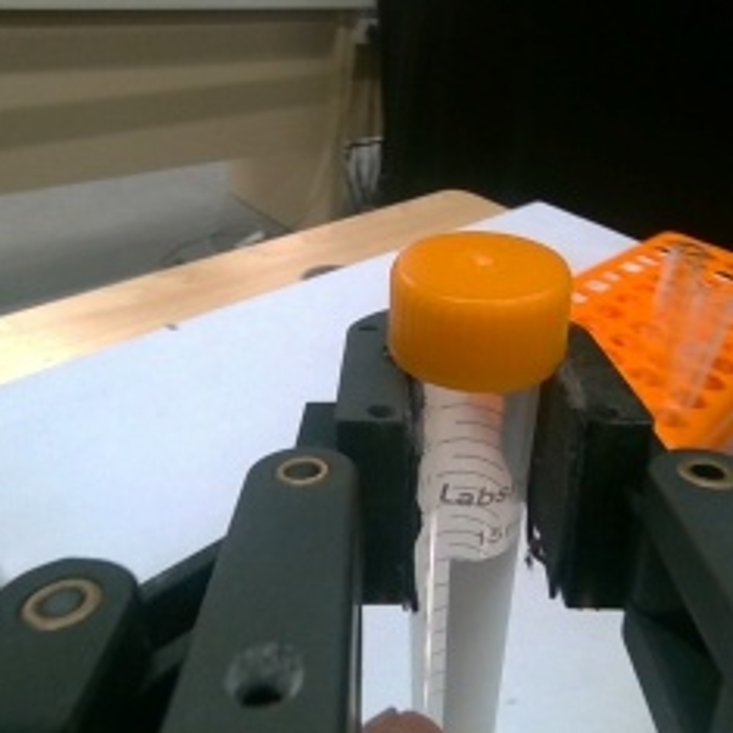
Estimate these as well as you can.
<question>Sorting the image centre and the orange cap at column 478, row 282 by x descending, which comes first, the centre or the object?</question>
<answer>The object</answer>
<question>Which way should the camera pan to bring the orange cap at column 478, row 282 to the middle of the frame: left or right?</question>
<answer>Right</answer>
